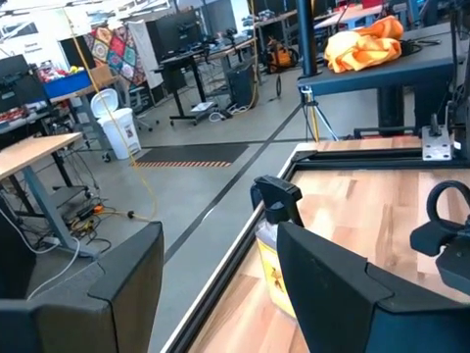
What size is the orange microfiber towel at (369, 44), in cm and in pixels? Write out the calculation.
Physical size ≈ 25.1 cm
Edge pixels: (325, 59), (401, 34)
Size in pixels = √((401 - 325)² + (59 - 34)²) = 80 px
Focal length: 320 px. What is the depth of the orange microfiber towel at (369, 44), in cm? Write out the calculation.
Depth = focal length · physical size / size in pixels = 320 · 25.1 / 80 = 100.4 cm
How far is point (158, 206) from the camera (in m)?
2.85
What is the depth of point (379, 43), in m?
0.99
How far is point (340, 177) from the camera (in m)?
0.76
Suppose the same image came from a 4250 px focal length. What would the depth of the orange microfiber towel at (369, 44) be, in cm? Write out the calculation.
Depth = focal length · physical size / size in pixels = 4250 · 25.1 / 80 = 1333.4 cm
